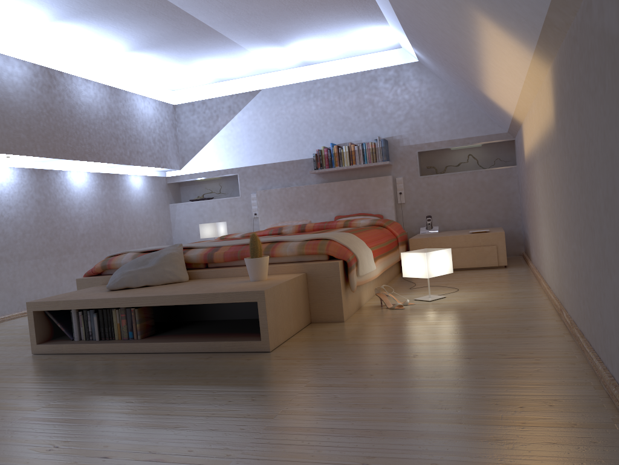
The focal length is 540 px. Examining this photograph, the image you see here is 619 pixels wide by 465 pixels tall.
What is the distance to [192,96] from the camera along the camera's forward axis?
677 centimetres

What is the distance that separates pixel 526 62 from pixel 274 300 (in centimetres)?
179

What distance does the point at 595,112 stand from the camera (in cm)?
164

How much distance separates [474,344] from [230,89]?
5.06 metres

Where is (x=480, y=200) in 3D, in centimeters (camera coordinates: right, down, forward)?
(184, -34, 576)

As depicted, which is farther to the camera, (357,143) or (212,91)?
(212,91)

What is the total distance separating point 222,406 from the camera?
6.29 feet

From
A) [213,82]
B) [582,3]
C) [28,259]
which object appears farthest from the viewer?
[213,82]

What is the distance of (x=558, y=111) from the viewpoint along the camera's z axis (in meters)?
2.39

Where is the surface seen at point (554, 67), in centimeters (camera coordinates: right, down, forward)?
(110, -74, 242)

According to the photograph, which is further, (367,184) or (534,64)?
(367,184)

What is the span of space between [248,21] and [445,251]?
2683 mm

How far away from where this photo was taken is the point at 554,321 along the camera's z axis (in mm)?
2684

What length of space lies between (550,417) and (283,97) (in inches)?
212

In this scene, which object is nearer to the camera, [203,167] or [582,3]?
[582,3]

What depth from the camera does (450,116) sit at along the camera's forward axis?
5811 millimetres

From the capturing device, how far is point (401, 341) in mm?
2596

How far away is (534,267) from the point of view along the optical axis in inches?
171

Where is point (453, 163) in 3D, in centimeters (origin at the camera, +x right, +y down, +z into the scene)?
(164, -78, 612)

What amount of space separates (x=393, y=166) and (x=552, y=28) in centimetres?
395

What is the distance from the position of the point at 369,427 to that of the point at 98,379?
1396mm

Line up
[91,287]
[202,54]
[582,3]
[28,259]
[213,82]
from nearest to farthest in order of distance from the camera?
[582,3]
[91,287]
[28,259]
[202,54]
[213,82]

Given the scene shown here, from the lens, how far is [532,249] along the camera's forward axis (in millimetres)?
4502
